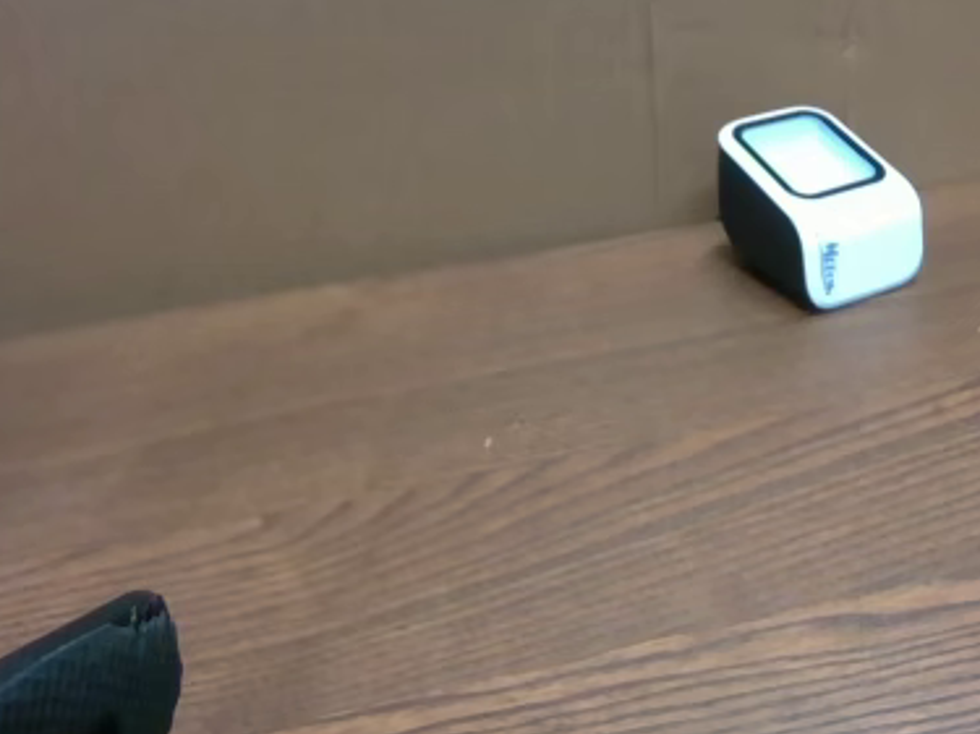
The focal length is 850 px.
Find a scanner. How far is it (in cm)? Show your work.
Location: (821, 202)
Opposite edges: (728, 234), (901, 176)
Size in the image = sqrt((901 - 728)**2 + (234 - 176)**2) = 182 px
Physical size ~ 11.3 cm
Depth = focal length * physical size / size in the image = 850 * 11.3 / 182 = 52.8 cm
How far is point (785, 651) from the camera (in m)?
0.30
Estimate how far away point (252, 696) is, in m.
0.31
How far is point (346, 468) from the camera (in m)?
0.42
